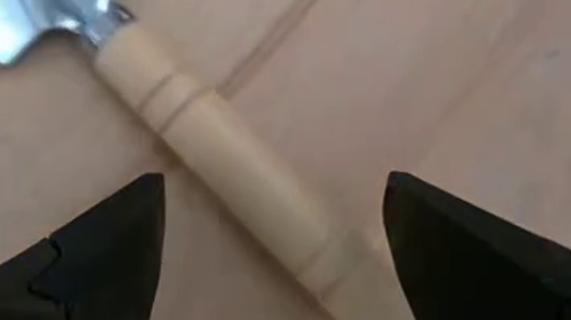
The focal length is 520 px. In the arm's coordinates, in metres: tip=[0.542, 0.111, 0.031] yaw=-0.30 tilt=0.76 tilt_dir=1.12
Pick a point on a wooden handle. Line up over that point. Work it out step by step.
Wooden handle: pixel (327, 256)
Where the gripper would land: (267, 199)
Error right in the picture: about 0.013 m
Error up in the picture: about -0.012 m
Picture right, in the arm's axes = (cos(yaw), sin(yaw)) = (cos(-0.30), sin(-0.30)) = (0.955, -0.296)
Picture up, in the arm's axes = (-sin(yaw), cos(yaw)) = (0.296, 0.955)
Move = error right * picture right + error up * picture up = 0.013 * (0.955, -0.296) + (-0.012) * (0.296, 0.955) = (0.009, -0.015) m
Goal = tip + move = (0.542, 0.111) + (0.009, -0.015) = (0.551, 0.096) m
Length of the move = sqrt(0.009^2 + (-0.015)^2) = 0.017 m
Lined up already (within 0.02 m)? 0.017 < 0.02, so yes
